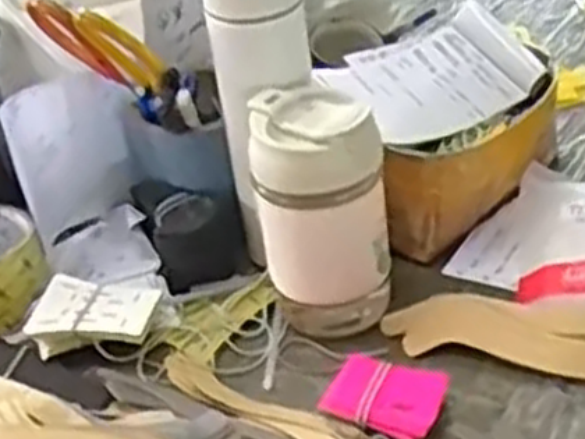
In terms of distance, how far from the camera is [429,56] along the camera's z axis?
2.703ft

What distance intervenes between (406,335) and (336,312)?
0.051m

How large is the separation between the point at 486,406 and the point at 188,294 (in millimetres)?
231

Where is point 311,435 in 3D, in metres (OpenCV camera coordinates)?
(0.011, 0.128, 0.603)

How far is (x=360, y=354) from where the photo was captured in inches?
25.76

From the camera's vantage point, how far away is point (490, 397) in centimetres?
62.6

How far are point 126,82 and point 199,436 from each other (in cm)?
29.3

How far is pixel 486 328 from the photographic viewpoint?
66.7cm

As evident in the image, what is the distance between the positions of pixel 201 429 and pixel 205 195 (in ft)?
0.715

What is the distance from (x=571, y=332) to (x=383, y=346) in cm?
12.2

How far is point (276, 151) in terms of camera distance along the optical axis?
63.0cm

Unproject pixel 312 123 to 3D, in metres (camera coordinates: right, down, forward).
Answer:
(0.013, -0.059, 0.634)

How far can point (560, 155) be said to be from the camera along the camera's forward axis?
84.9 centimetres

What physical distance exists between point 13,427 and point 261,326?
0.597ft

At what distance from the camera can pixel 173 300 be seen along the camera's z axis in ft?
2.372

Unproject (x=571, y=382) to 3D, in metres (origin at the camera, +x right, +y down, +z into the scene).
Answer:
(0.174, 0.102, 0.627)

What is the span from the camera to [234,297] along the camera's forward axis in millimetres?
728

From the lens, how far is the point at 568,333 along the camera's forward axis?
2.120 feet
